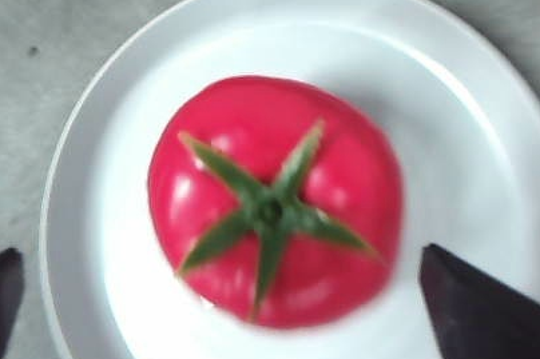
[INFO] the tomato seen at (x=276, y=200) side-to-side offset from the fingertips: 14 millimetres right
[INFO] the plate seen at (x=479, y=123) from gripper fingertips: 126 millimetres
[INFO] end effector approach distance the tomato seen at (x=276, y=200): 44 millimetres
